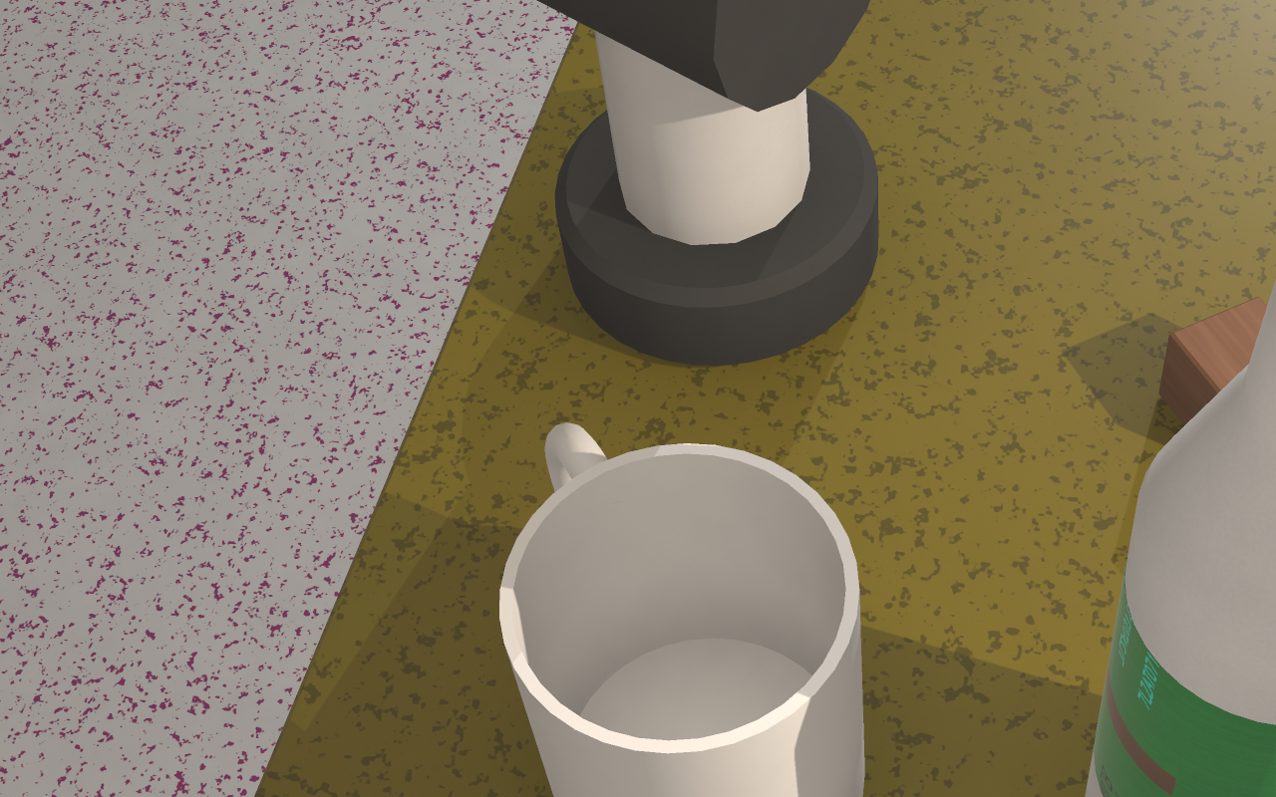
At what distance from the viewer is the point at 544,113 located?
25.48 inches

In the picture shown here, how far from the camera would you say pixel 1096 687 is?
0.493 meters

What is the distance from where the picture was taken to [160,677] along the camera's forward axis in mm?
1474

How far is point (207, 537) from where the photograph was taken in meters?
1.551

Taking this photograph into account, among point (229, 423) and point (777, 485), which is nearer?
point (777, 485)

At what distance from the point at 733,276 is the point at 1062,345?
102 mm

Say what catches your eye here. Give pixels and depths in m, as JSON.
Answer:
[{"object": "mug", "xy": [686, 627], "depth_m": 0.505}]

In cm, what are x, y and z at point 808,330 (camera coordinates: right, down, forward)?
(5.1, -2.0, 56.5)

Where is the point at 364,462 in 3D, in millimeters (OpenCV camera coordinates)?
(-228, 54, 1581)

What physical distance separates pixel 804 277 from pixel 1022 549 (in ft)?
0.326

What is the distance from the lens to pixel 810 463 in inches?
21.51

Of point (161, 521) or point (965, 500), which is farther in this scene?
point (161, 521)

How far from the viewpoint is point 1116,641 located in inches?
15.48

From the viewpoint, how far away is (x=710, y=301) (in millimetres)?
545

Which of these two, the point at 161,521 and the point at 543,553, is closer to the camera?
the point at 543,553

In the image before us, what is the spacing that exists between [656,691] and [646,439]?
0.086 meters

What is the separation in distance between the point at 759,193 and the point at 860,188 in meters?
0.037

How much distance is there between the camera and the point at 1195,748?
1.236 ft
